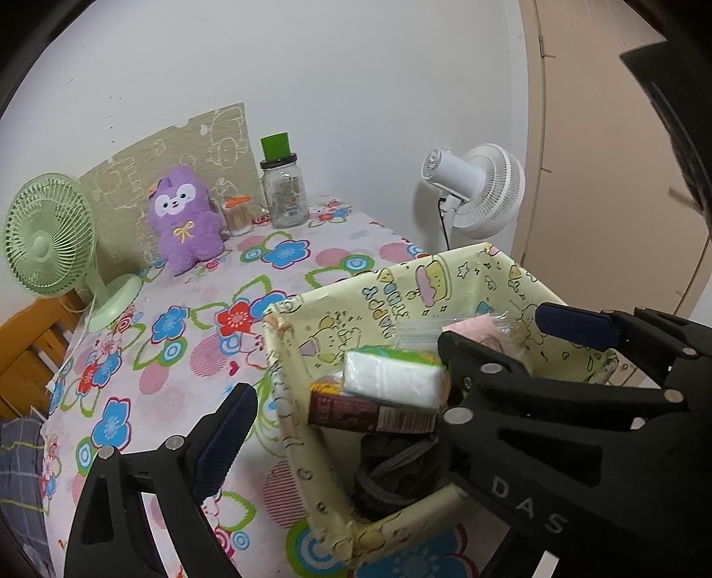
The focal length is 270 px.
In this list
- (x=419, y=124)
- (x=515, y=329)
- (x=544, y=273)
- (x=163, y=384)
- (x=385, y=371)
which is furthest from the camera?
(x=544, y=273)

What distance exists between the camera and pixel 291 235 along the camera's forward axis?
48.0 centimetres

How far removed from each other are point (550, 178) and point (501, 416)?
117.5 cm

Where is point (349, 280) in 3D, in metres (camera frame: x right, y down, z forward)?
(-0.006, -0.021, 0.189)

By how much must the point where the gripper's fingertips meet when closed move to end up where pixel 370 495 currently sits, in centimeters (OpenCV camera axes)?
(0.7, 7.2, 0.1)

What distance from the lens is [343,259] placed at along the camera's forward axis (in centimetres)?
39.7

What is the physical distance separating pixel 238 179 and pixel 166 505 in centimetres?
62.8

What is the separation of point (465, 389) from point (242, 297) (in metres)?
0.34

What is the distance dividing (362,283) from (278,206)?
0.37 metres

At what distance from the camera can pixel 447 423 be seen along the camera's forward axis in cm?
6.1

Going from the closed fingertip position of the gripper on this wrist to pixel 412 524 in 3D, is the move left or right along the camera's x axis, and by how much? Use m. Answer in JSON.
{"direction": "right", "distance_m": 0.020}

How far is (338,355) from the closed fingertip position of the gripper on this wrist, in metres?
0.09

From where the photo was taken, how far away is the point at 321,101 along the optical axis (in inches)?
19.51

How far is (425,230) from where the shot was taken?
883 mm

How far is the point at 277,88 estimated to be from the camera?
432mm

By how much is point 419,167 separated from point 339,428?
79.4 centimetres

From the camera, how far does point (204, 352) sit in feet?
0.94

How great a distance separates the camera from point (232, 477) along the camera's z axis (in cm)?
17.8

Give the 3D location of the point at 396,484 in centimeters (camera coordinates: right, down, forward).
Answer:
(2.1, 9.8, 13.1)

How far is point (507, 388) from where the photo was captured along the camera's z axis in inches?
2.72

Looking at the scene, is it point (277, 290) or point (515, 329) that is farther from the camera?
point (277, 290)

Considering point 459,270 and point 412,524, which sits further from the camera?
point 459,270

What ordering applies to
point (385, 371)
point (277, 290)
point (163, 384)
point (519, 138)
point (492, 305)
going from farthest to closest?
point (519, 138)
point (277, 290)
point (163, 384)
point (492, 305)
point (385, 371)

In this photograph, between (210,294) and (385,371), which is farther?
(210,294)

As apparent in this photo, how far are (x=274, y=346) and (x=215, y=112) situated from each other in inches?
22.20

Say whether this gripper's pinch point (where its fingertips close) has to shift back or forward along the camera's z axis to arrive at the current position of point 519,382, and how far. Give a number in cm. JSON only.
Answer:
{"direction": "back", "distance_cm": 6.2}

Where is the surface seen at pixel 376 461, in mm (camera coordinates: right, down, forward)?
(10, 83, 136)
